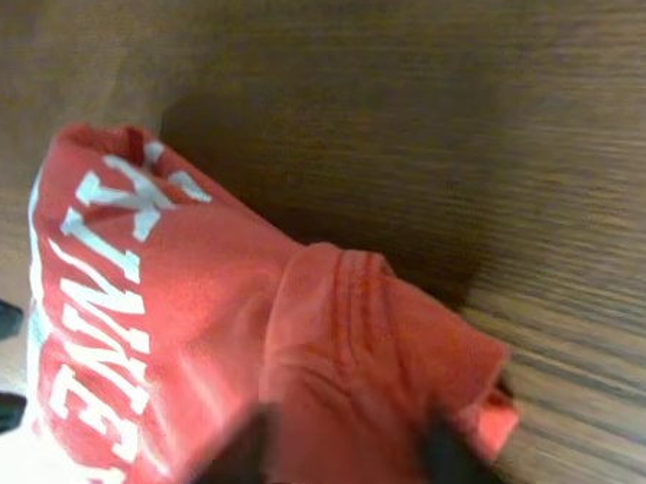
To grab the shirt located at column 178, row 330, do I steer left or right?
left
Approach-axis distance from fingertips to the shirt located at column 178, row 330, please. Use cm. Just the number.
4.2
